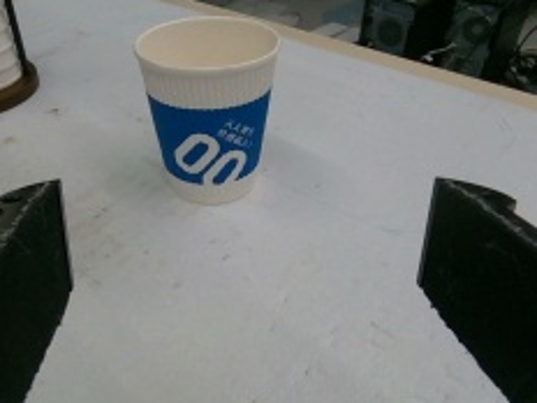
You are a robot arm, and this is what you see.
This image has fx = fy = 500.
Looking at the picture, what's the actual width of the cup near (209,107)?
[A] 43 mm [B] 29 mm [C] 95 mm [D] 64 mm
[D] 64 mm
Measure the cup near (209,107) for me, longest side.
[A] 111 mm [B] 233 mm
[A] 111 mm
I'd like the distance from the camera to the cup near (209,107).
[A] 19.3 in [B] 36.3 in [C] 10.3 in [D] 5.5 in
[C] 10.3 in
